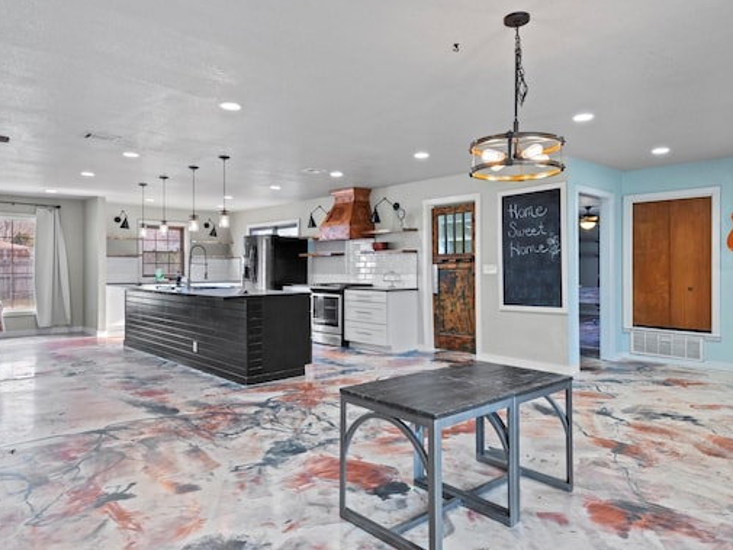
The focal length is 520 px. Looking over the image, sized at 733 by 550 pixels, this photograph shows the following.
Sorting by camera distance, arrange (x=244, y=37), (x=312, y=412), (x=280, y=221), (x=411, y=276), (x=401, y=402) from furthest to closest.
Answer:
(x=280, y=221)
(x=411, y=276)
(x=312, y=412)
(x=244, y=37)
(x=401, y=402)

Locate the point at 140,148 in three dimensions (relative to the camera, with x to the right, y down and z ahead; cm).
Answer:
(-232, -130, 546)

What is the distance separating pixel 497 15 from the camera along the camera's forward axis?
8.09 ft

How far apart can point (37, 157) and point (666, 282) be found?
740cm

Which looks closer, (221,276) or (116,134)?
(116,134)

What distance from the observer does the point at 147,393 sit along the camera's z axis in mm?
4961

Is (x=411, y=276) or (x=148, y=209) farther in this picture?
(x=148, y=209)

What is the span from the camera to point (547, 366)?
19.0 feet

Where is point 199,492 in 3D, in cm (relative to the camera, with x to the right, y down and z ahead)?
(-86, 113, 278)

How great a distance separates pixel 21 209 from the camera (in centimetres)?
937

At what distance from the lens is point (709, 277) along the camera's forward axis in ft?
19.1

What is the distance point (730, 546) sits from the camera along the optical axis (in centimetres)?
218

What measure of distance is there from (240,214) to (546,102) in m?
8.46

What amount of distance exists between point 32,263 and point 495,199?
820 cm

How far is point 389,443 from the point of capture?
11.6 ft

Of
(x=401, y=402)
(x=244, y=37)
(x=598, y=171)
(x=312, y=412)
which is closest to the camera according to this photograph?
(x=401, y=402)

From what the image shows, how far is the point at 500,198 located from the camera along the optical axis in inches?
247

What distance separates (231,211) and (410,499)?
946 centimetres

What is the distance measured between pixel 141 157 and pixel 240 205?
432 cm

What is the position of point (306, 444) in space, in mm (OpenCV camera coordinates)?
(-386, 1112, 3485)

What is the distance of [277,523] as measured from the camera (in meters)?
2.44

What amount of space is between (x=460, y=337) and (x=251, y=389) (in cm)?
309

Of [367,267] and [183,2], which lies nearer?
[183,2]
